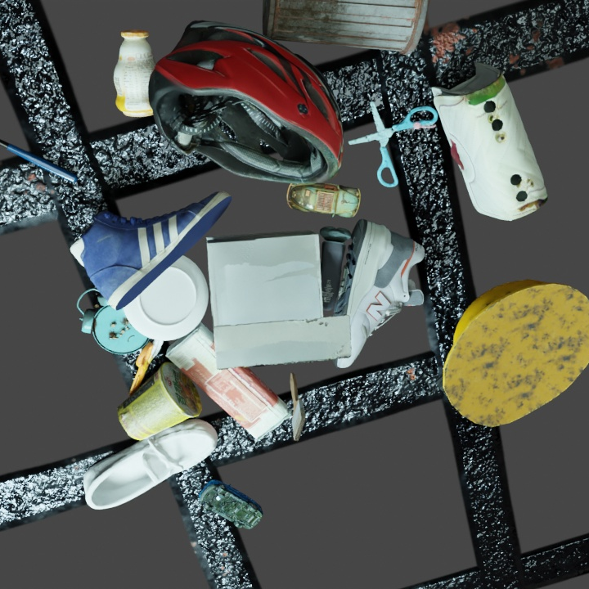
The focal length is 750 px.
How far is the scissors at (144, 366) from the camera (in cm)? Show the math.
Opposite edges: (159, 340), (129, 392)
Real span parallel to the image plane ≈ 9.6 cm
Span in pixels = √((159 - 129)² + (392 - 340)²) = 60 px
Distance from the camera = focal length × real span / span in pixels = 750 × 9.6 / 60 = 120.0 cm
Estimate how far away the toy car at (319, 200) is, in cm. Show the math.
Opposite edges: (286, 193), (360, 204)
Real span parallel to the image plane ≈ 11.0 cm
Span in pixels = √((360 - 286)² + (204 - 193)²) = 75 px
Distance from the camera = focal length × real span / span in pixels = 750 × 11.0 / 75 = 110.0 cm
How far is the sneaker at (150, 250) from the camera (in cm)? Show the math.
Opposite edges: (107, 301), (228, 193)
Real span parallel to the image plane ≈ 23.4 cm
Span in pixels = √((228 - 107)² + (301 - 193)²) = 162 px
Distance from the camera = focal length × real span / span in pixels = 750 × 23.4 / 162 = 108.3 cm
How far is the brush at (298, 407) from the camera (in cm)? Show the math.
Opposite edges: (294, 374), (296, 441)
Real span parallel to the image plane ≈ 10.7 cm
Span in pixels = √((296 - 294)² + (441 - 374)²) = 67 px
Distance from the camera = focal length × real span / span in pixels = 750 × 10.7 / 67 = 119.8 cm
